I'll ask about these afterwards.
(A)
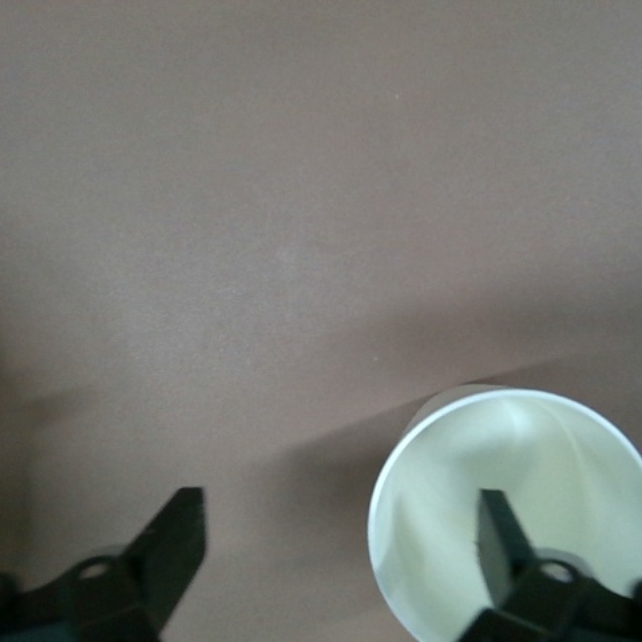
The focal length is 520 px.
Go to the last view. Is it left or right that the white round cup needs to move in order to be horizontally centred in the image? Left
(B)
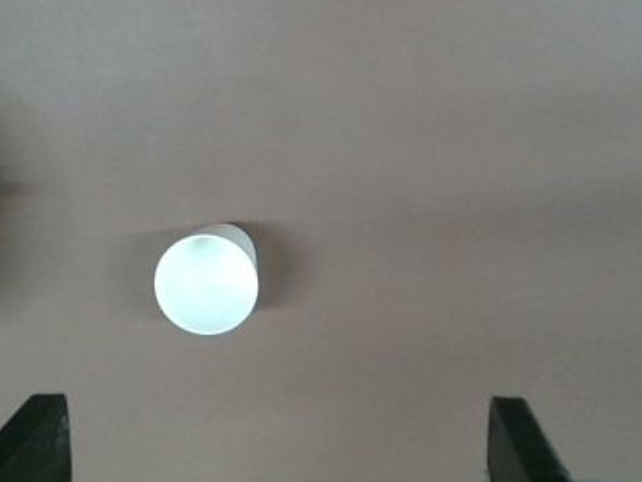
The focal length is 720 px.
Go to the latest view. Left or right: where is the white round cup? Left
